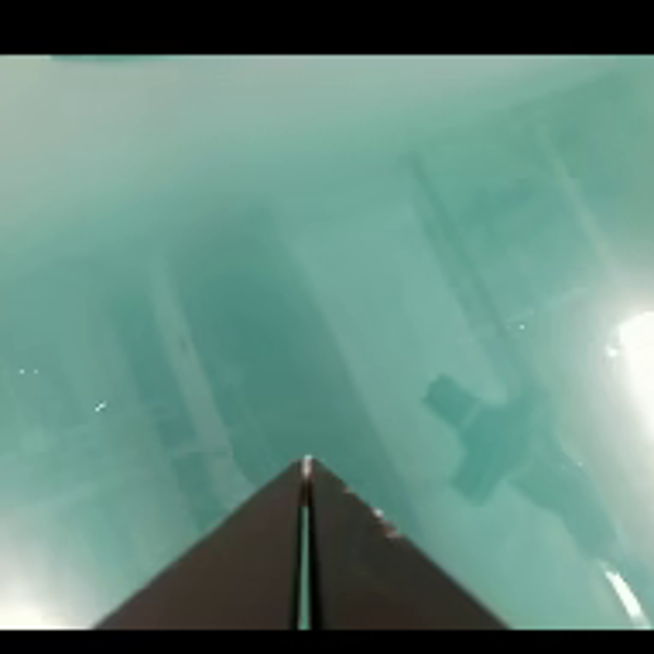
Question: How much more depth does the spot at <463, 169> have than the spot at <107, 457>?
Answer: 10.8 centimetres

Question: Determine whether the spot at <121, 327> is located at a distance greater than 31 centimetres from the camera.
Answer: yes

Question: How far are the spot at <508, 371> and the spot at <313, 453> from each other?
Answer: 13.8 centimetres

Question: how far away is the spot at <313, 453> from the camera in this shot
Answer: 50.3 centimetres

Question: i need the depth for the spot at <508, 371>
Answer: 53.3 centimetres

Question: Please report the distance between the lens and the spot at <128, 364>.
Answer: 51.4 centimetres

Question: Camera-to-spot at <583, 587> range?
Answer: 48.2 centimetres

